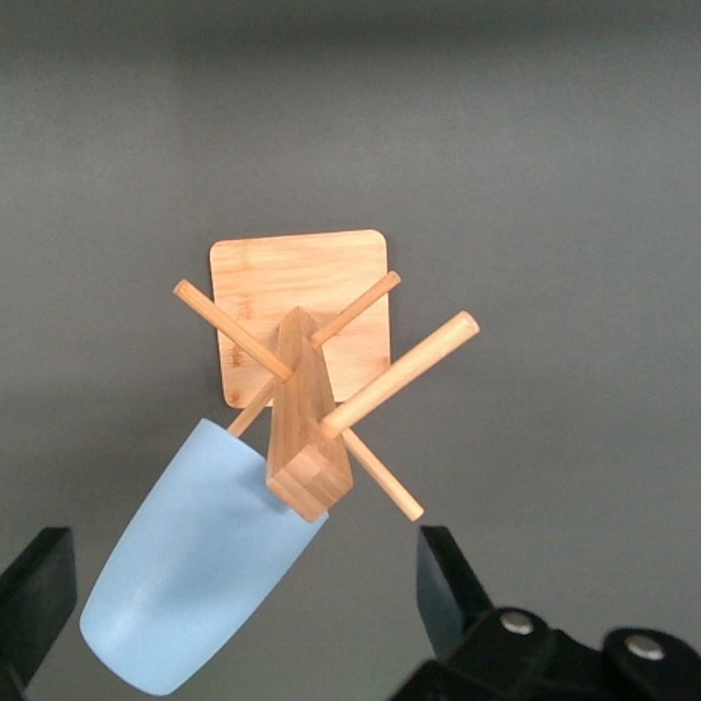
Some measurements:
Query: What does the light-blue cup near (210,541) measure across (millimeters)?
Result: 67
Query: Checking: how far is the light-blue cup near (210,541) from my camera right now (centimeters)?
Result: 24.4
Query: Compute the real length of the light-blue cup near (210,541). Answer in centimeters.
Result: 10.4
